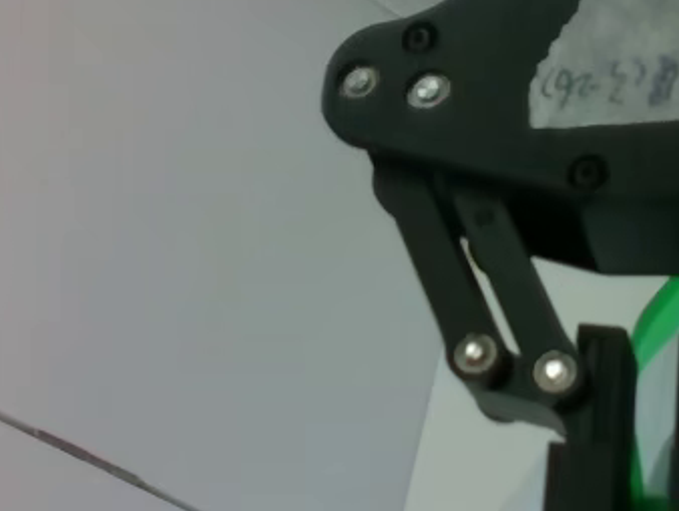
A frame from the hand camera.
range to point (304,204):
642 mm
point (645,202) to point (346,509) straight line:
430 mm
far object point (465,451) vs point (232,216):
point (232,216)
